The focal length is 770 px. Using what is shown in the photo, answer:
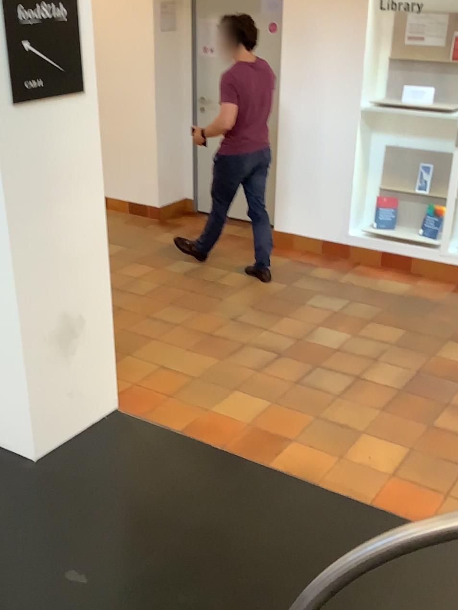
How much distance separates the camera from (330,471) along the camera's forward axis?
3.47m

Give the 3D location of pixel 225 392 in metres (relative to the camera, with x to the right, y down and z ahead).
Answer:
(-0.02, 0.47, 4.11)

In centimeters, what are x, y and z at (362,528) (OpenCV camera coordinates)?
(55, 92, 313)

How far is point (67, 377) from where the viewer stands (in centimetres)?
356

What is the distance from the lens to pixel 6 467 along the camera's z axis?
3461 millimetres

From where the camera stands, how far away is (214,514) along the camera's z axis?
3.18m

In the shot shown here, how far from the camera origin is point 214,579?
2.84 m

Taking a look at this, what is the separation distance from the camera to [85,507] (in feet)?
10.5

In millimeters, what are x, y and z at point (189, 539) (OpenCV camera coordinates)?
(-158, 940, 3034)

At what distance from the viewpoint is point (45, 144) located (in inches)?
123

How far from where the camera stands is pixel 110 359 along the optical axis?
3.88 metres

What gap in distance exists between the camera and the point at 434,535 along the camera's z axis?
1077 millimetres

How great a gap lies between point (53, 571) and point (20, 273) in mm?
1219
